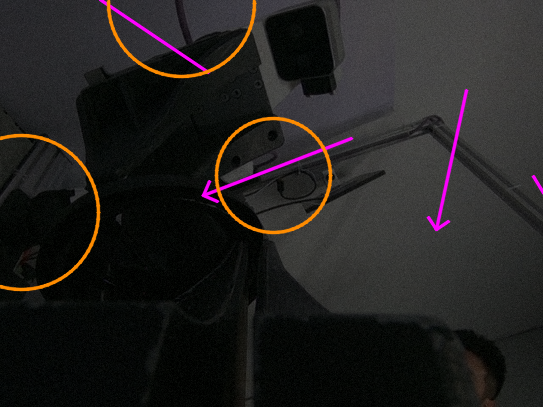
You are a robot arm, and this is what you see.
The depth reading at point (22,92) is 695 millimeters.
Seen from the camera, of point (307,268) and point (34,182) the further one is point (307,268).
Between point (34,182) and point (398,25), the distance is 934 millimeters.
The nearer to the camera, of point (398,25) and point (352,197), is point (398,25).
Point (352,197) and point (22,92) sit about 1021 millimeters from each other.
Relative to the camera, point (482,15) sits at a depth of 919 millimeters.
